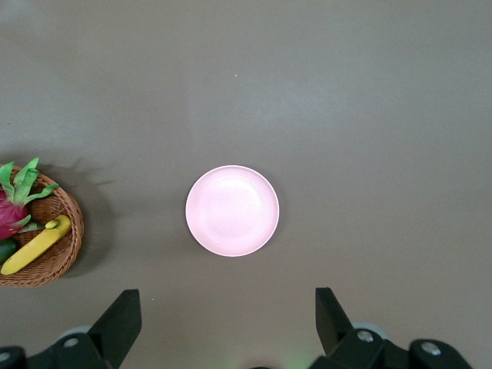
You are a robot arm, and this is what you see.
From the look of it, the yellow banana is 55.2 cm from the camera.
The straight-line distance between the yellow banana at column 57, row 227 and the pink plate at column 231, row 203 is 33.7 cm.
The real-world width of the pink plate is close to 19.6 cm.
